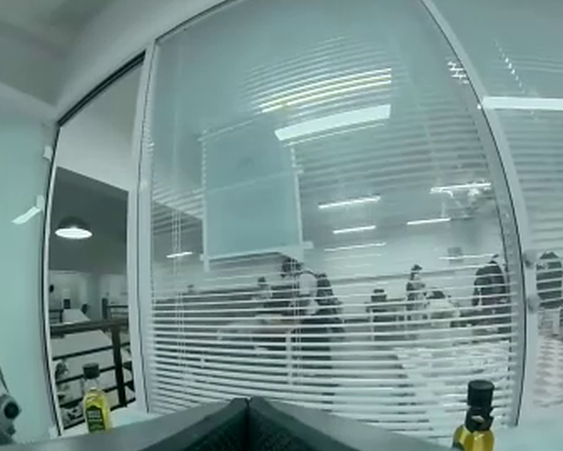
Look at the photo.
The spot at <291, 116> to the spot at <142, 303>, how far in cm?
75.4 cm
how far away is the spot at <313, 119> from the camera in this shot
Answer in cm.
69.5 cm
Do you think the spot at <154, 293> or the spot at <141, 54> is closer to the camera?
the spot at <154, 293>
